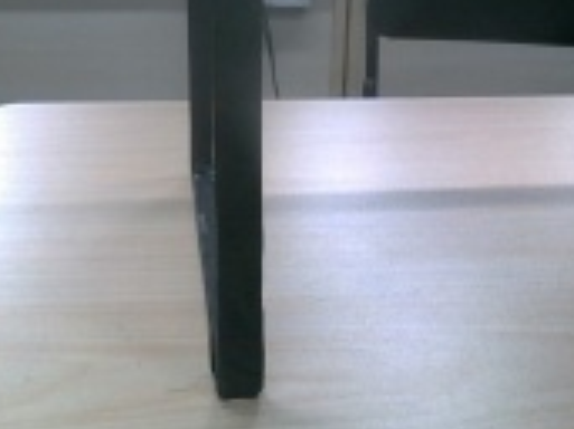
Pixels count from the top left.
Input: Is the surface at (48, 179) nearer to the camera than the surface at (515, 132), or the other way round?
[A] the surface at (48, 179)
[B] the surface at (515, 132)
Output: [A]
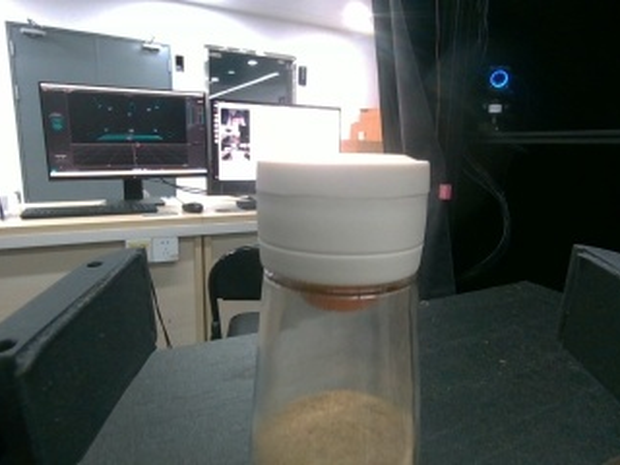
Input: Is the surface at (423, 216) nearer to the camera than the surface at (343, 53), or the other way round?
[A] the surface at (343, 53)
[B] the surface at (423, 216)
Output: [B]
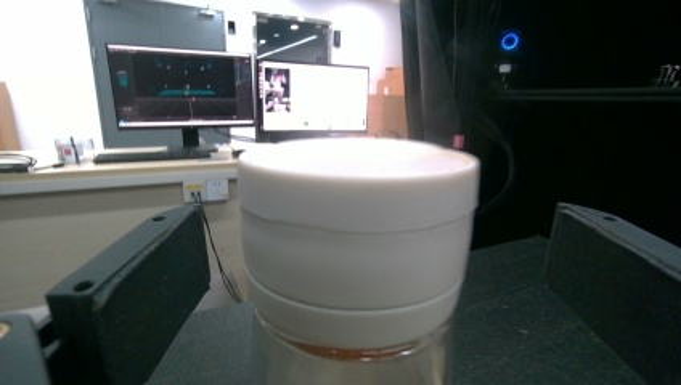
Input: Is the surface at (48, 124) nearer to the camera than the surface at (100, 156), or the other way round?
[A] the surface at (48, 124)
[B] the surface at (100, 156)
Output: [B]
